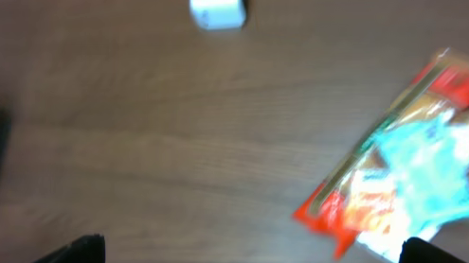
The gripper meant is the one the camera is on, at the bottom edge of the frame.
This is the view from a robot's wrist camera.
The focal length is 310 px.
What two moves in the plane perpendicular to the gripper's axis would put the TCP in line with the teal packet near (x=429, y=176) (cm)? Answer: 20.5 centimetres to the right, then 11.3 centimetres down
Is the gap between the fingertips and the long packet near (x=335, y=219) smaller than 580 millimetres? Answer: Yes
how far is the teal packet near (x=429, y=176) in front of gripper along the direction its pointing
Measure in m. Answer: 0.234 metres
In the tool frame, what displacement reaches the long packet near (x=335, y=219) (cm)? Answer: 10.4 centimetres to the right, then 17.9 centimetres down, then 23.7 centimetres forward
